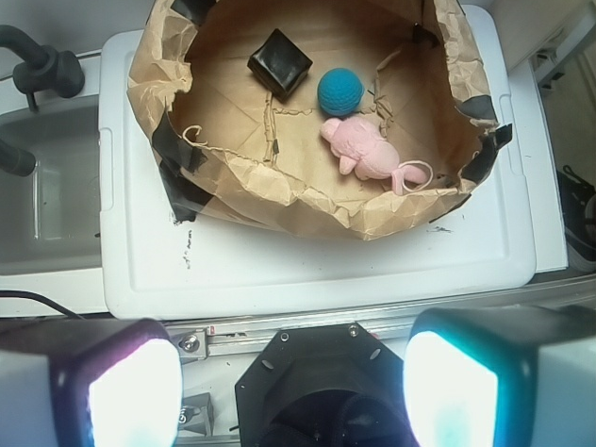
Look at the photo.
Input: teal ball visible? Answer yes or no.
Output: Yes
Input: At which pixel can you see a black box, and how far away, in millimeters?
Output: (279, 62), 280 mm
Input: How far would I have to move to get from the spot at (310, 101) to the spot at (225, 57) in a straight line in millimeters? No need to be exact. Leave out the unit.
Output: 96
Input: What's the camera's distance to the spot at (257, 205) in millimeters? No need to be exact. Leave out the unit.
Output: 203
